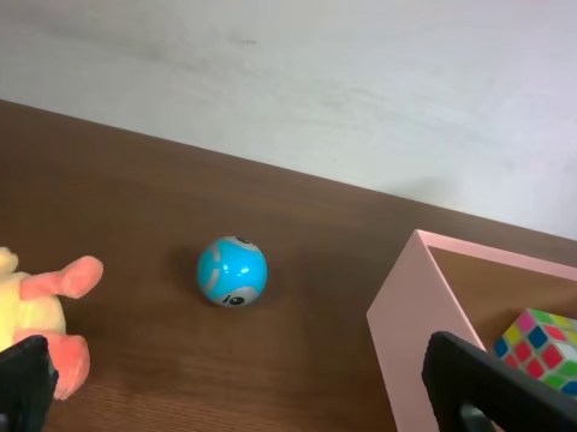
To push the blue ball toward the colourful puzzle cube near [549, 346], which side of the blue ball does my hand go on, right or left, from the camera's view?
Left
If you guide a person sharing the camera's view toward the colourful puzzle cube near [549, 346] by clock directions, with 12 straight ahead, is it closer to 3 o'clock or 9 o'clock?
3 o'clock
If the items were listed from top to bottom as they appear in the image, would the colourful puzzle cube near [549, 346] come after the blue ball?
Yes
